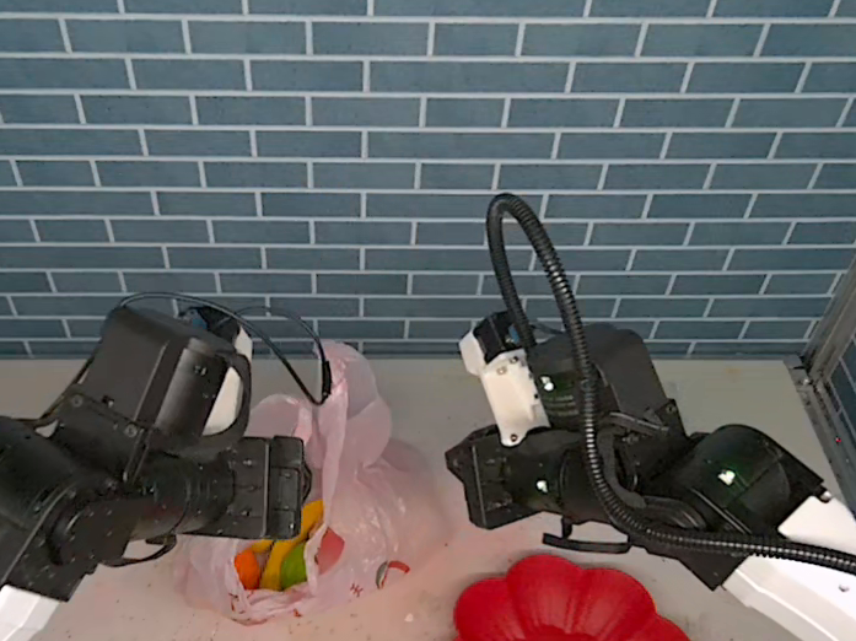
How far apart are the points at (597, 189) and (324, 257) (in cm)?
34.0
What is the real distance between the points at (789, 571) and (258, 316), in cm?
86.2
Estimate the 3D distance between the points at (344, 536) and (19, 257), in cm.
58.3
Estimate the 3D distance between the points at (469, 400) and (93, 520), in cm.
83.0
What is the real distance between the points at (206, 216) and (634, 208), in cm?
51.6
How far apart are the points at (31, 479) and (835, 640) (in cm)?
41.4
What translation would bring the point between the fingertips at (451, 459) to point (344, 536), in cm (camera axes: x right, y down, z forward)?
-8.9, 7.8, 15.5
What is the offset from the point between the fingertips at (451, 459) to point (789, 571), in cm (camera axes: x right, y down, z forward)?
14.5, 5.2, -27.1
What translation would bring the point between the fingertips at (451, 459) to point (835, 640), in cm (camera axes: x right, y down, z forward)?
17.5, 9.0, -26.0
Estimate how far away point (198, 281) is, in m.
1.171
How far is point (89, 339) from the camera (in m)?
1.256
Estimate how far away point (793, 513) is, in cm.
48.2
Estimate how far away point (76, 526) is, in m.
0.412
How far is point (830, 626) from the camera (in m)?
0.464
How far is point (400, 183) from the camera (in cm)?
105.7
